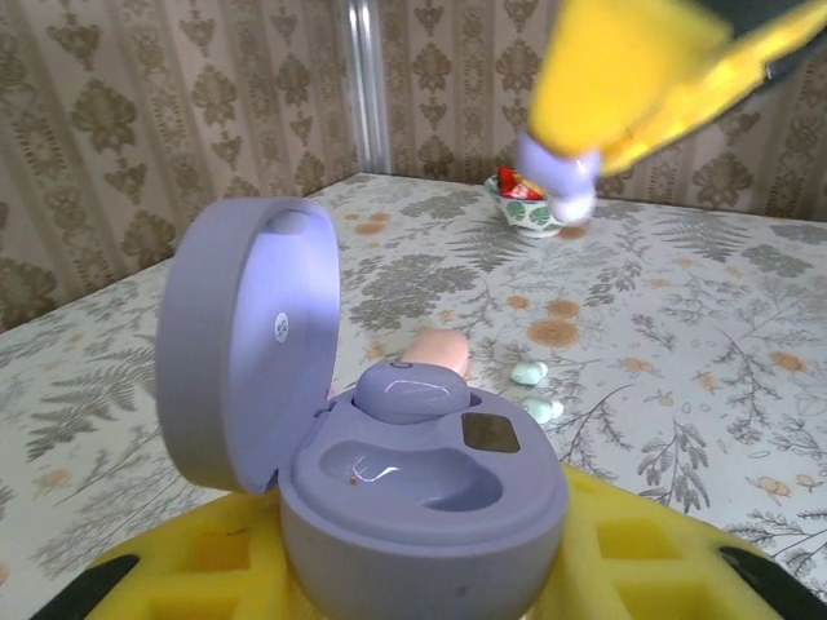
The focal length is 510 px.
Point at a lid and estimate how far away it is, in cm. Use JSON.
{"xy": [248, 322], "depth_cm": 7.2}
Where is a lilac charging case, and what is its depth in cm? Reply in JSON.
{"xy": [427, 516], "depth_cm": 5.5}
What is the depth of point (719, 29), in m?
0.091
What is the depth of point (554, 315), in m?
0.427
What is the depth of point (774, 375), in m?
0.342
